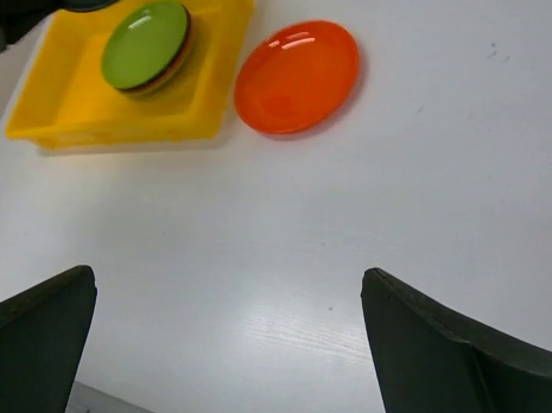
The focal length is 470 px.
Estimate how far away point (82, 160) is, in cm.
67.9
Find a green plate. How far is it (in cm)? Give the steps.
Pixel: (145, 43)
Edges: (108, 81), (183, 6)
Span in the image = sqrt((183 - 108)^2 + (81 - 6)^2) = 106 px
Real span ≈ 14.8 cm
Depth = focal length * real span / span in the image = 470 * 14.8 / 106 = 65.6 cm
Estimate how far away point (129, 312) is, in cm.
52.8
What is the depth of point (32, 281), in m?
0.631
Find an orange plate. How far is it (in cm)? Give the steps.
Pixel: (298, 76)
Edges: (240, 116), (354, 39)
Span in the image = sqrt((354 - 240)^2 + (116 - 39)^2) = 138 px
Real span ≈ 15.1 cm
Depth = focal length * real span / span in the image = 470 * 15.1 / 138 = 51.4 cm
